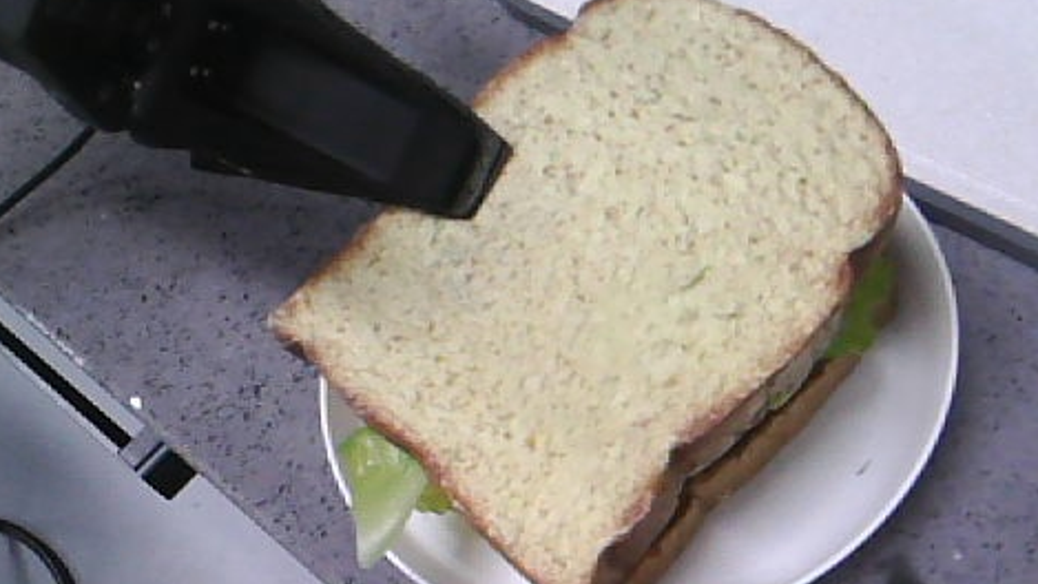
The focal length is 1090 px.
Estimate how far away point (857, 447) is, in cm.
29.6
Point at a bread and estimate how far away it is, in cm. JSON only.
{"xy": [567, 348], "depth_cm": 25.7}
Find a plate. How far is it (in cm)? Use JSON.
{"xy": [837, 481], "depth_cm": 29.2}
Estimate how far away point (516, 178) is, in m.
0.274
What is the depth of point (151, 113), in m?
0.260
